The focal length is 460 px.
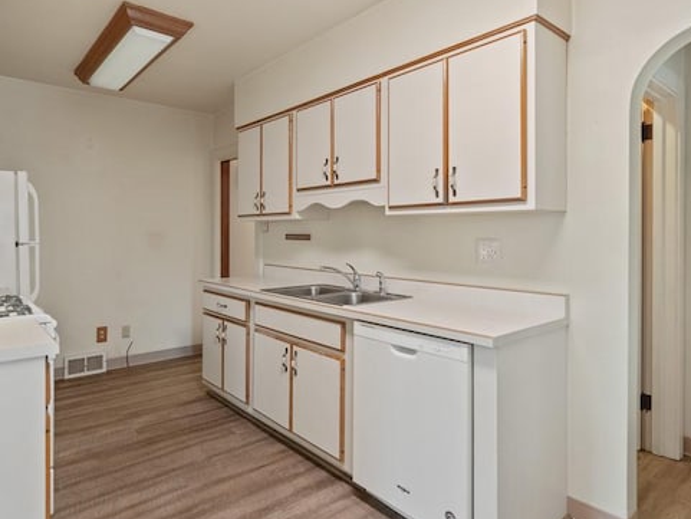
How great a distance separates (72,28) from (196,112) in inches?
77.4

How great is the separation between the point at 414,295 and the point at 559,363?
85cm

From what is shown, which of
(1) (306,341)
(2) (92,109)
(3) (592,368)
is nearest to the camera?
(3) (592,368)

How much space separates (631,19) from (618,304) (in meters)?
1.18

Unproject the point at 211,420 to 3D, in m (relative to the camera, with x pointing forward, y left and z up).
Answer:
(3.13, 0.92, -1.10)

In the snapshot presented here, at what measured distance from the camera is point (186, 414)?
3.21m

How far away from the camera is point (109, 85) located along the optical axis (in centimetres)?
343

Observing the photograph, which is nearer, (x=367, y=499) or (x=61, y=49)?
(x=367, y=499)

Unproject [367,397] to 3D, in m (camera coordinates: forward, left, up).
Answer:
(2.15, -0.09, -0.63)

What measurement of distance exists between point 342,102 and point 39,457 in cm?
223

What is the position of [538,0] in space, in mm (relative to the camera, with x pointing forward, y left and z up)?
(1894, -772, 1048)

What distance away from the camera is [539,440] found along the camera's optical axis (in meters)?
1.99

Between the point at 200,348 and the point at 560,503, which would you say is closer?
the point at 560,503

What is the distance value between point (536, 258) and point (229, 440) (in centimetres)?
206

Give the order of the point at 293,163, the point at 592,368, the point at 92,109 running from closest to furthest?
1. the point at 592,368
2. the point at 293,163
3. the point at 92,109

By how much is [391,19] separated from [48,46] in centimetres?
234

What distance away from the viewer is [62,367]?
3.88 metres

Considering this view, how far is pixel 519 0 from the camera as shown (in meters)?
1.93

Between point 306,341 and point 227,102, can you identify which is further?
point 227,102

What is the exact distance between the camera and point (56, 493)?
221 centimetres

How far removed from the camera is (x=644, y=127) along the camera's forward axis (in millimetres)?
2795

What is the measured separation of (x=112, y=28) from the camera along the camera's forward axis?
8.62 feet

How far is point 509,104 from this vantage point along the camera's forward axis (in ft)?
6.47
